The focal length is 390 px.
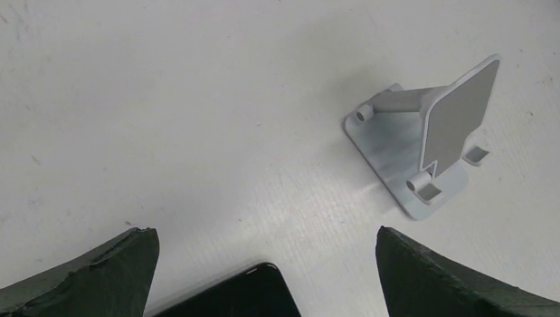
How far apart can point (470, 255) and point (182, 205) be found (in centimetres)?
24.9

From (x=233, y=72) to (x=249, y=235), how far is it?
0.456 ft

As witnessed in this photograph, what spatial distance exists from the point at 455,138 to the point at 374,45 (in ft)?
0.428

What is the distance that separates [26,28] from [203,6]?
0.148 metres

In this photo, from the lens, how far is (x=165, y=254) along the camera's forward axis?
0.305 m

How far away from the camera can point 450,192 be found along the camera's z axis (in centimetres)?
34.3

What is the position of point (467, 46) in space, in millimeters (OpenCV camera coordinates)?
(174, -104, 375)

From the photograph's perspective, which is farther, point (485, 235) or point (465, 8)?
point (465, 8)

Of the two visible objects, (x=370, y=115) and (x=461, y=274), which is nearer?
(x=461, y=274)

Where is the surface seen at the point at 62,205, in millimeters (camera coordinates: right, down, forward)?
(-172, 37, 303)

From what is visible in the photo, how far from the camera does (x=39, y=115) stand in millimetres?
313

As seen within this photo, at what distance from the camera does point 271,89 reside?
0.342 meters

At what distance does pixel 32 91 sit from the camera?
0.317 metres

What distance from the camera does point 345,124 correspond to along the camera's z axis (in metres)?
0.345

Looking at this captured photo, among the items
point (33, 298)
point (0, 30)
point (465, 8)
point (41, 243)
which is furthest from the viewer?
point (465, 8)

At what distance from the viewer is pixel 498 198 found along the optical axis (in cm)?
35.0

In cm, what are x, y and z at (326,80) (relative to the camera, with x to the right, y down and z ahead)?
(4.0, -6.8, 35.0)

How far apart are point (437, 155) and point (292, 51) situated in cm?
15.5

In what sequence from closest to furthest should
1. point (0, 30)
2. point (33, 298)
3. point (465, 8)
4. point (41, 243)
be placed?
point (33, 298)
point (41, 243)
point (0, 30)
point (465, 8)

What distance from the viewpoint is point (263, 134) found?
33.4cm

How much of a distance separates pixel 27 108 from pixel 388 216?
1.022 ft

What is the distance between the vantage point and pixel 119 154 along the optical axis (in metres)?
0.316

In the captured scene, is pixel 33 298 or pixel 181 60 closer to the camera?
pixel 33 298
